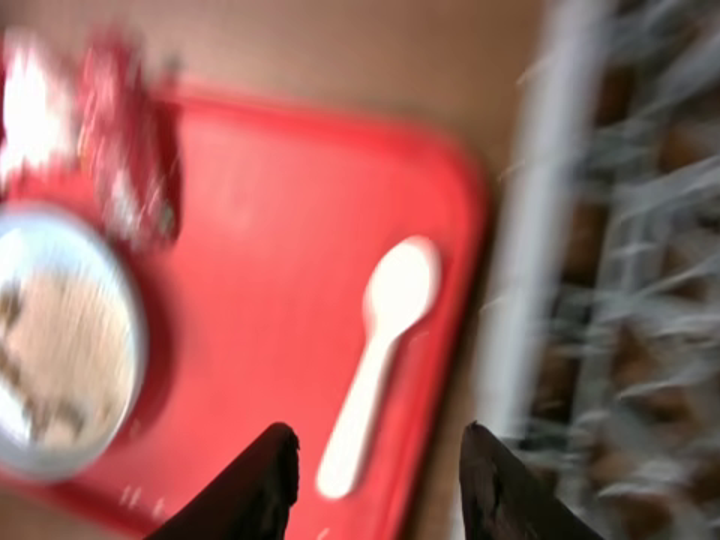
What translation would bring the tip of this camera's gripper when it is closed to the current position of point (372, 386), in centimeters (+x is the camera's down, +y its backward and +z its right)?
(3.4, -19.1, 0.5)

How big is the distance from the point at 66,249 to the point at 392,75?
9.85 inches

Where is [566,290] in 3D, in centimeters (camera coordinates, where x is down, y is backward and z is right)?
(1.1, -25.4, 11.0)

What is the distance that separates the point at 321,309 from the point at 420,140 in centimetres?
11.7

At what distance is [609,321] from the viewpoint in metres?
0.246

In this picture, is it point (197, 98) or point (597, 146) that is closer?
point (597, 146)

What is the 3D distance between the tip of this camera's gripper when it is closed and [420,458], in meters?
0.205

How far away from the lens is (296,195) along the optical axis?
0.305 metres

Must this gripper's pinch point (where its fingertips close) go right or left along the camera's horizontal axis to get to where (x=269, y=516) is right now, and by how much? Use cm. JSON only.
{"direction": "left", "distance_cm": 1.7}

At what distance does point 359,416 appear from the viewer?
28.8cm

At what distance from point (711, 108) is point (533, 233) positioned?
133mm

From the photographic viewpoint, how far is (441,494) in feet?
0.934

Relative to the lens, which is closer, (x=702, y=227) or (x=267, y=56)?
(x=702, y=227)

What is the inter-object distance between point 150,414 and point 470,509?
305 millimetres

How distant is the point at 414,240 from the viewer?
28.5 cm

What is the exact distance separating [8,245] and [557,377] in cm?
37.9

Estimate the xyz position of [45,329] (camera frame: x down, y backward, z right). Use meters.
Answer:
(0.042, -0.350, -0.222)

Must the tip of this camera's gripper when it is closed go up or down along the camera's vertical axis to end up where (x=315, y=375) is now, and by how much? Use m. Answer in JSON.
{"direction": "down", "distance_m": 0.031}

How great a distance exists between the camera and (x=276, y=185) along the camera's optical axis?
308mm

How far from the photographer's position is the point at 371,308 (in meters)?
0.293

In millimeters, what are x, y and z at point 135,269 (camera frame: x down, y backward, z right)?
(-1, -337, -153)

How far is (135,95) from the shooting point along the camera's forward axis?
308 mm

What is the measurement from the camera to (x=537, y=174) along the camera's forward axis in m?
0.174

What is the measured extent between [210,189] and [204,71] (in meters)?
0.080

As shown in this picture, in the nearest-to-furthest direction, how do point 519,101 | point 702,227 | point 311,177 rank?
1. point 702,227
2. point 519,101
3. point 311,177

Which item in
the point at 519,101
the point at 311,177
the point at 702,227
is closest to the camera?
the point at 702,227
